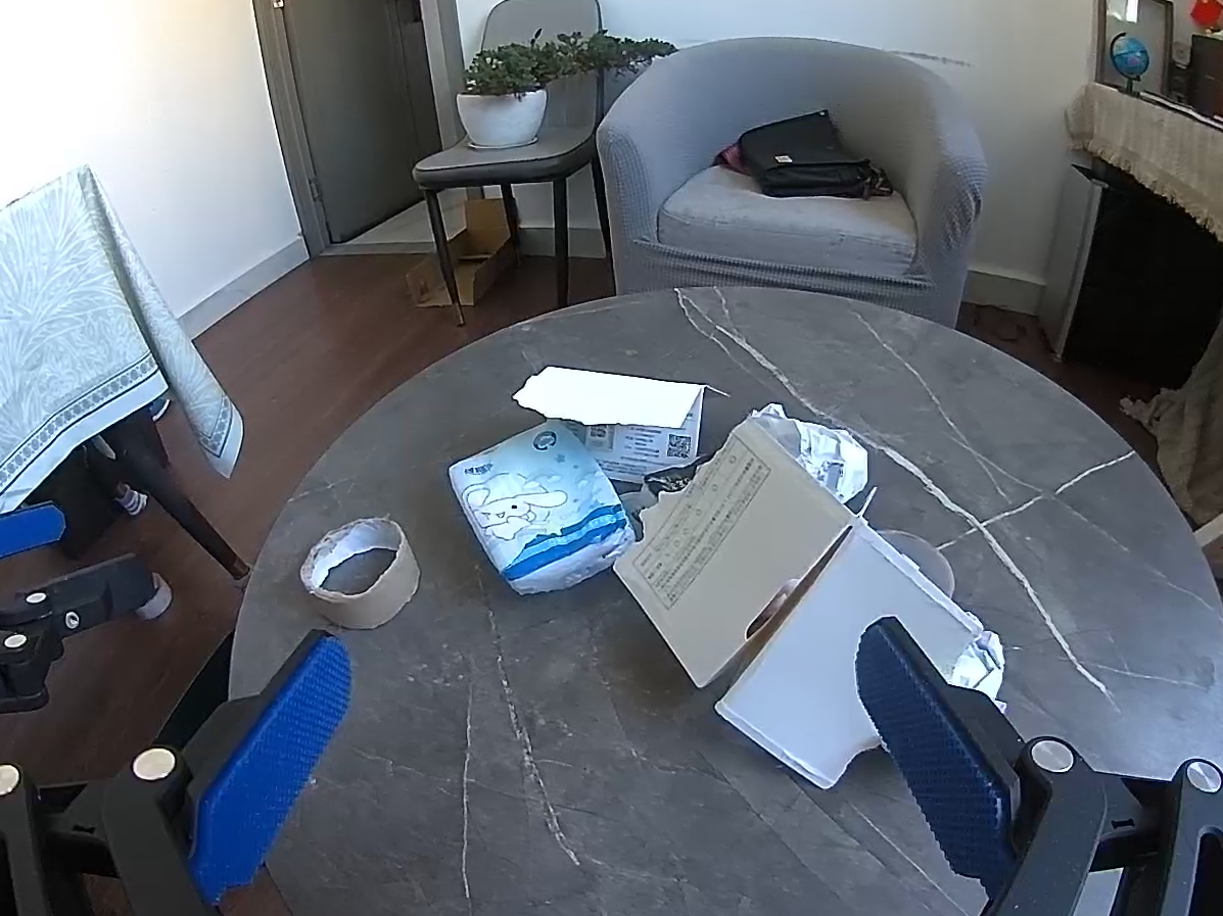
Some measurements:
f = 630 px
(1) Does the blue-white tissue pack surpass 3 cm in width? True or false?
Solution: True.
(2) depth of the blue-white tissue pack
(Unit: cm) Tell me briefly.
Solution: Approximately 24.6 cm.
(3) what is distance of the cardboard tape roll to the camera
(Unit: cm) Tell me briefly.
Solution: The cardboard tape roll sits about 23.2 cm away.
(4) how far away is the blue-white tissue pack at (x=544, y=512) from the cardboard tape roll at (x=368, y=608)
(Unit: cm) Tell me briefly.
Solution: About 8.1 cm, straight-line.
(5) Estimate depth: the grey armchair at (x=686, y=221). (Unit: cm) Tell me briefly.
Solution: Roughly 109.0 cm.
